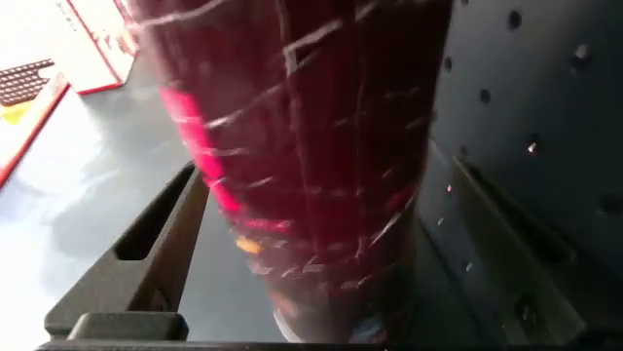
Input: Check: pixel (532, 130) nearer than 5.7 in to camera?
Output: Yes
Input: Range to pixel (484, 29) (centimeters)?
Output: 11.7 cm
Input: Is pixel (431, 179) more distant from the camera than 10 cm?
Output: Yes
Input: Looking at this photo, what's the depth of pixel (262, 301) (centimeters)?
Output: 17.9 cm
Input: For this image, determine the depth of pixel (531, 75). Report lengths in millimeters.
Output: 99 mm
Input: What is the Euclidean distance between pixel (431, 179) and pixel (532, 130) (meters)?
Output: 0.079 m
